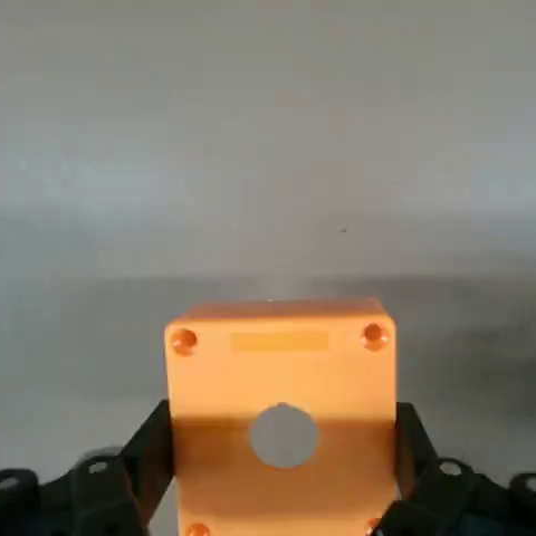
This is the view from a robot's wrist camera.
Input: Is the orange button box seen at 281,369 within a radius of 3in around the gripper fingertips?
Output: Yes.
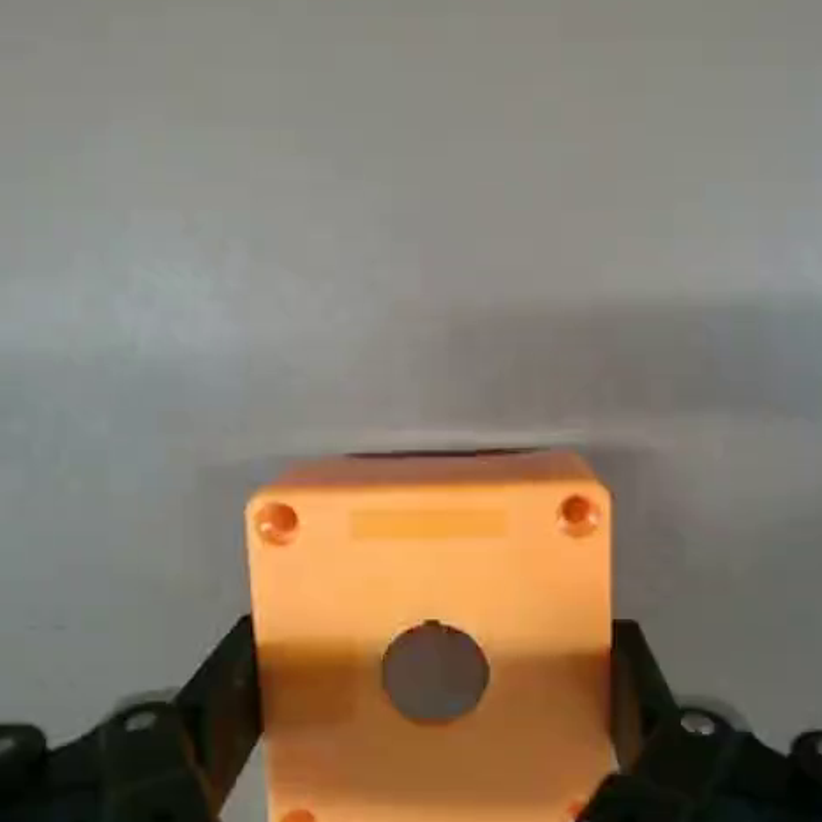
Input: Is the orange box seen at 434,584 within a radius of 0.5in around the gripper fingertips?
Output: No.
